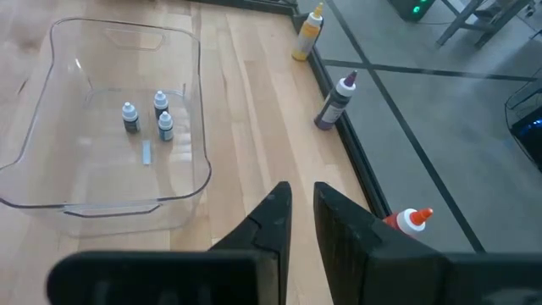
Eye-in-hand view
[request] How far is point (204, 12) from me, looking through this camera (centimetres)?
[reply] 59.8
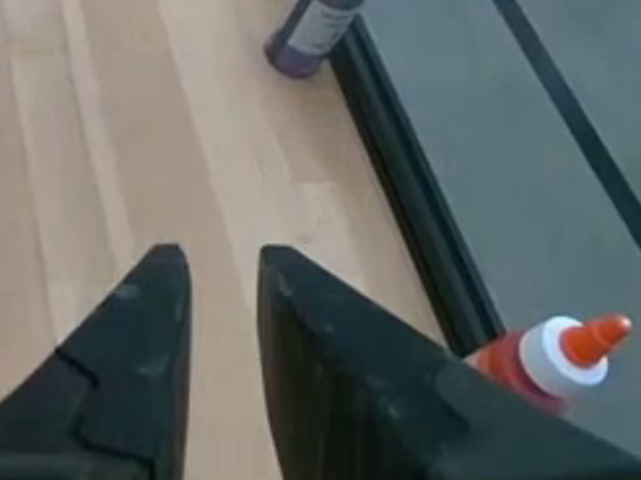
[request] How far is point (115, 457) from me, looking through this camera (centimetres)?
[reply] 5.6
